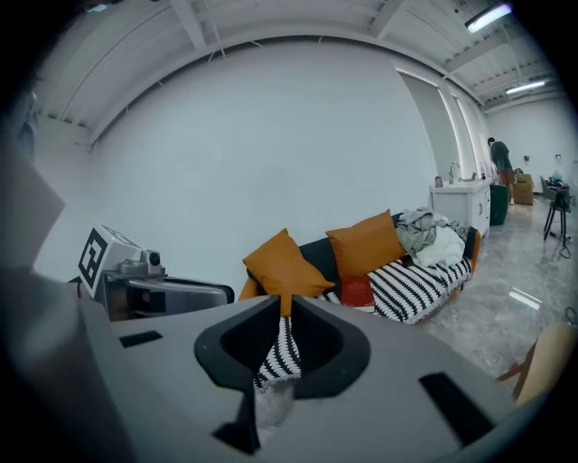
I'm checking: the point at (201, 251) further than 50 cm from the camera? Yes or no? yes
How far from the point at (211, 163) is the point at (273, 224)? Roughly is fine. 69 cm
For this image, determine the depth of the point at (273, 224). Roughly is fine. 102 cm
